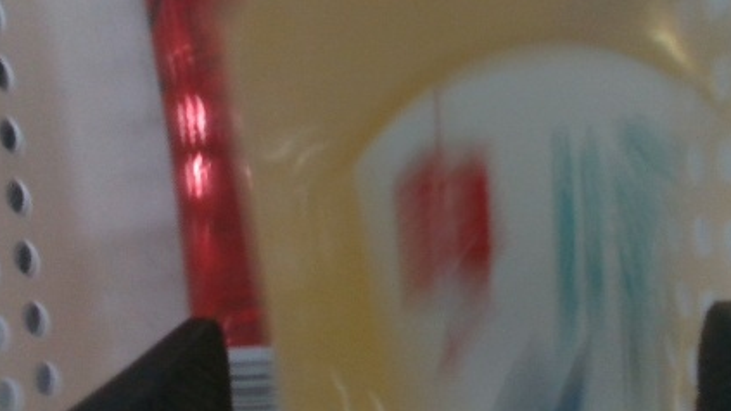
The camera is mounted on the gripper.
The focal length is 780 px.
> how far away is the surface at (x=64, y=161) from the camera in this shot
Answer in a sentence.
The estimated depth of the surface at (x=64, y=161) from the camera is 226 millimeters.
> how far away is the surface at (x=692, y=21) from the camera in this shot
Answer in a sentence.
The estimated depth of the surface at (x=692, y=21) from the camera is 215 millimeters.
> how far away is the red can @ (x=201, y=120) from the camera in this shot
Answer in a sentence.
The estimated depth of the red can @ (x=201, y=120) from the camera is 223 millimeters.
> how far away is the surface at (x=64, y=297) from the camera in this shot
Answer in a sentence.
The estimated depth of the surface at (x=64, y=297) from the camera is 223 millimeters.
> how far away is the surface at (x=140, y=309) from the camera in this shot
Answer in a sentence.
The estimated depth of the surface at (x=140, y=309) from the camera is 233 millimeters.
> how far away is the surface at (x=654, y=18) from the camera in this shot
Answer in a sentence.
The estimated depth of the surface at (x=654, y=18) from the camera is 215 millimeters.
